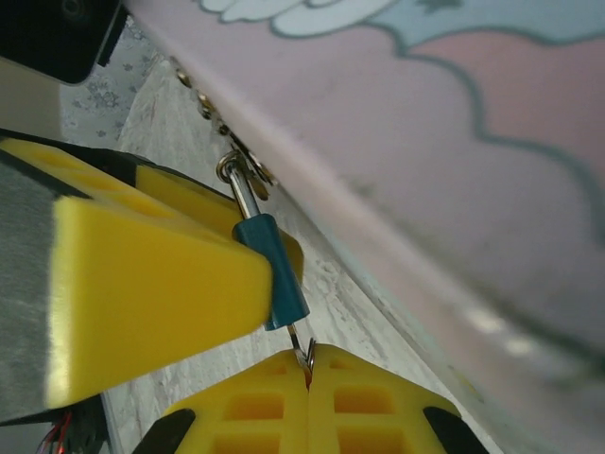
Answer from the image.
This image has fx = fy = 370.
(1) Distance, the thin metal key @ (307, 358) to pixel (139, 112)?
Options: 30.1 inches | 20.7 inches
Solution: 20.7 inches
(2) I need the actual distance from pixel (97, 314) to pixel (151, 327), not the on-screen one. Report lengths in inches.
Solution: 0.4 inches
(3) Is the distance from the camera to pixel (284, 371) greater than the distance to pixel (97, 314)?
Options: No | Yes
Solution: Yes
